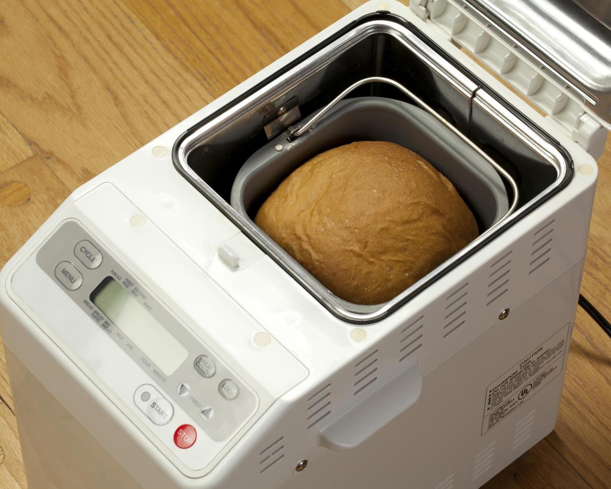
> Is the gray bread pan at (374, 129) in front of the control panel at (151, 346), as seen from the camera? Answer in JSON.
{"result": false}
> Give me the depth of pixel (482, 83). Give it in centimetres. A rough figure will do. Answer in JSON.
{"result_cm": 84}
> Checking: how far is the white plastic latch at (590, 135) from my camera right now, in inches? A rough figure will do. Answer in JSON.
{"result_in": 32}
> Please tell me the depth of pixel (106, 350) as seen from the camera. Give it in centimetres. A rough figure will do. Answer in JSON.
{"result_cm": 77}
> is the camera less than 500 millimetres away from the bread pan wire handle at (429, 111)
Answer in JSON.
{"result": false}
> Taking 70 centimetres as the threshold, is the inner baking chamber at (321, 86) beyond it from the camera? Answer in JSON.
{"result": true}
